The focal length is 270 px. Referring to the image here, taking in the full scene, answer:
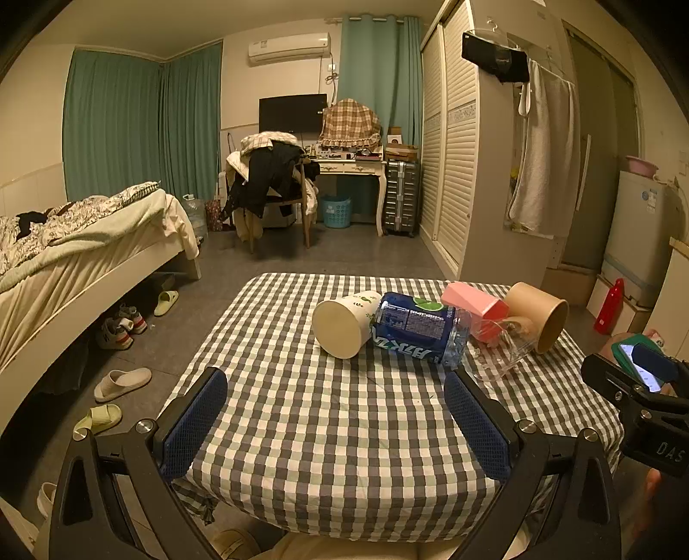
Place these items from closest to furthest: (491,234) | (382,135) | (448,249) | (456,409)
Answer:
(456,409)
(491,234)
(448,249)
(382,135)

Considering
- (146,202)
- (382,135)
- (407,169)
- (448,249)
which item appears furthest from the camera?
(382,135)

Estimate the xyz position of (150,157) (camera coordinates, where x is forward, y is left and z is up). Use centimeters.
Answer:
(245.4, 239.3, 178.3)

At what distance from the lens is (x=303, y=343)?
0.330m

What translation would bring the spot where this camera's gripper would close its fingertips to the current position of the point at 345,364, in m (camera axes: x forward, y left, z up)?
(0.169, -0.012, -0.045)

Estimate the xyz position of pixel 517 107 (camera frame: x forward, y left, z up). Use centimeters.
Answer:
(86.5, -94.9, 97.4)

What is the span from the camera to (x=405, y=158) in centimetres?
211.1

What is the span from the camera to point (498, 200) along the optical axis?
1111 millimetres

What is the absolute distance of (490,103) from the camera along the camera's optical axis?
87.2cm

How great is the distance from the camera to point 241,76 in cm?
212.5

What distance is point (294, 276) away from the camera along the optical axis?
49.5 cm

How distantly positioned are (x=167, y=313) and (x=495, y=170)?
189.5 cm

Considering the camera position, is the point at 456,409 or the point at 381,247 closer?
the point at 456,409

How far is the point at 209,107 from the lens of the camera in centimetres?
236.3

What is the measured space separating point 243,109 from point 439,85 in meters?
2.084

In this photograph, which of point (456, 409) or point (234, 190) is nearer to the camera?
point (456, 409)

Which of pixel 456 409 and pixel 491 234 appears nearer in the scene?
pixel 456 409

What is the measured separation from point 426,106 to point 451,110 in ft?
2.480

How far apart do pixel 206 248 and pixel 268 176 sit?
1051mm

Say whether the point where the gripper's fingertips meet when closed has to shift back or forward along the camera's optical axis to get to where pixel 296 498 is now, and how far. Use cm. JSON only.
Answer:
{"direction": "forward", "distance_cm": 3.1}

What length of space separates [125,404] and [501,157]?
6.547 feet

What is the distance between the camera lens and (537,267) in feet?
4.087

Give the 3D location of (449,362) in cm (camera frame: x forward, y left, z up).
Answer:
(26.9, -12.7, -7.5)

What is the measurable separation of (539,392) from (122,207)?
5.088 feet

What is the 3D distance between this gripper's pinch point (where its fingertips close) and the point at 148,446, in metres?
0.095

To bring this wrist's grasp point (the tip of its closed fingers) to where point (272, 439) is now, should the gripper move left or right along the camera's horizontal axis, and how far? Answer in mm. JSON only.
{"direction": "left", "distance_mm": 56}

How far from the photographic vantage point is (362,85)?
6.842ft
